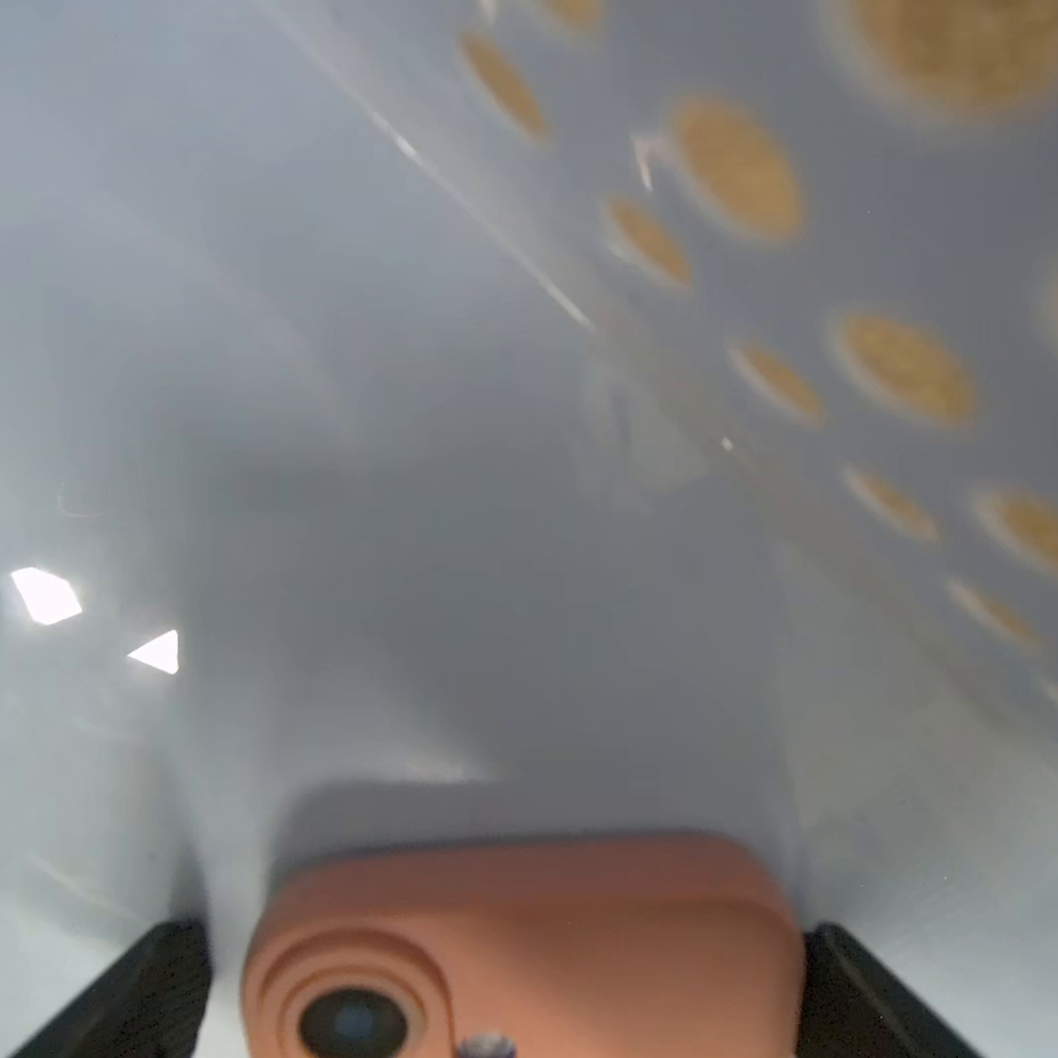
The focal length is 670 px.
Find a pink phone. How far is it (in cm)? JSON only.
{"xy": [523, 1014], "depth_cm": 8.4}
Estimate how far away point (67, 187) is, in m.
0.06
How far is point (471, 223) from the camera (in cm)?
6.9
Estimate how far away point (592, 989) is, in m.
0.08
